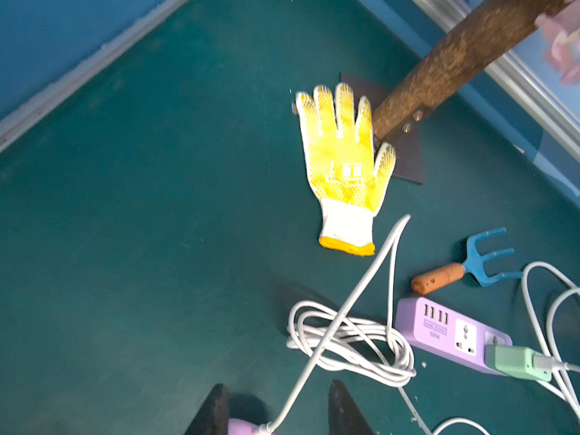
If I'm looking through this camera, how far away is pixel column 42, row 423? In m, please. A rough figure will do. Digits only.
0.20
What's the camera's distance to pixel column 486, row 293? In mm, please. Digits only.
398
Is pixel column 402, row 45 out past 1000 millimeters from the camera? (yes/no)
No.
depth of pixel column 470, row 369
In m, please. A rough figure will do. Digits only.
0.35
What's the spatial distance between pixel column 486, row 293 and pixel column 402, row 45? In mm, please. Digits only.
391
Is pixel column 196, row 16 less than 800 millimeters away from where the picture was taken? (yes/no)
Yes.
